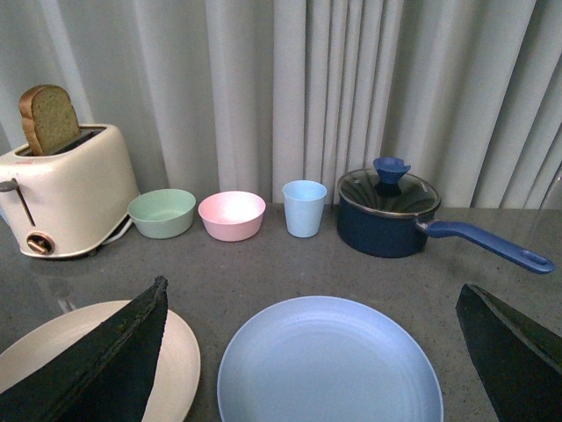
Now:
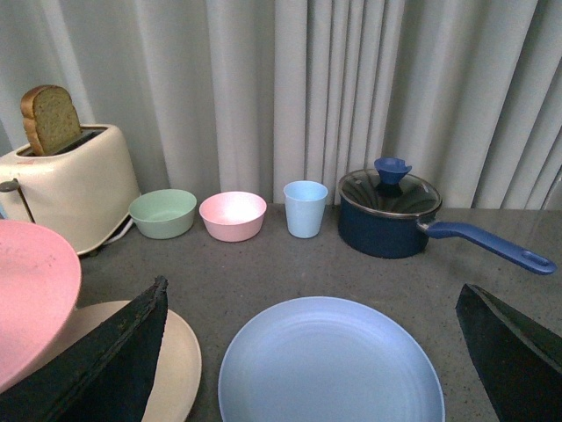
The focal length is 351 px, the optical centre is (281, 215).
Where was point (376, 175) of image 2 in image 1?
[375, 174]
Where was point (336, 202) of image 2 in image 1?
[335, 202]
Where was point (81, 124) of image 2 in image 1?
[79, 124]
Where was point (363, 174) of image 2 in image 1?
[362, 174]
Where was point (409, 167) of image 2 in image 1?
[408, 166]
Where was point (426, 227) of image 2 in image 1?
[425, 226]
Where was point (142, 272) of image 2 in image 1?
[141, 272]
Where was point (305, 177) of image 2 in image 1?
[304, 176]
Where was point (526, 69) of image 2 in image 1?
[525, 69]
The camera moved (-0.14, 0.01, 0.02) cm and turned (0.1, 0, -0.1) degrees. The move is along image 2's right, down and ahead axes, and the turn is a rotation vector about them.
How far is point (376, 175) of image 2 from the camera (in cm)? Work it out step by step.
In image 1: (375, 174)
Lens distortion: small
Corrected for the turn = (375, 174) rotated by (-0.1, 0, 0.1) degrees = (375, 175)
Parallax in x = 375 - 376 = -1 px, too small to triangulate
Depth by eye ≈ 62.9 cm
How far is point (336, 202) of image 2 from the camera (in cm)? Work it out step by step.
In image 1: (335, 202)
Lens distortion: small
Corrected for the turn = (335, 202) rotated by (-0.1, 0, 0.1) degrees = (335, 203)
Parallax in x = 335 - 336 = -1 px, too small to triangulate
Depth by eye ≈ 70.9 cm
